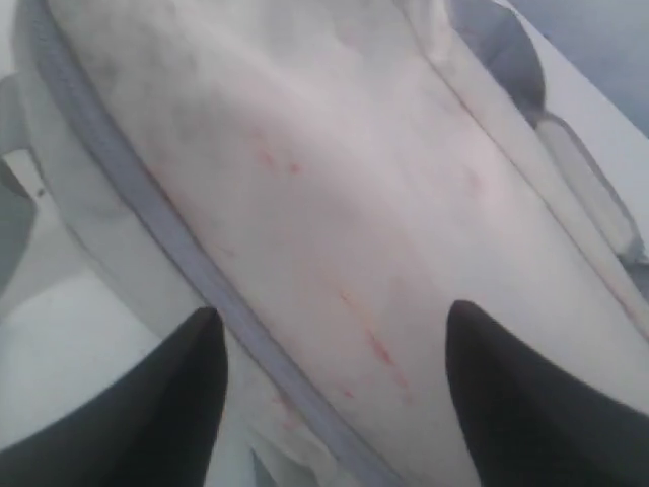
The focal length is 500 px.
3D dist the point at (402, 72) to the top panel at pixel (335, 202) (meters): 0.10
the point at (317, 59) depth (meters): 0.23
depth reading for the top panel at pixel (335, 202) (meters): 0.20
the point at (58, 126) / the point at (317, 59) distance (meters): 0.11
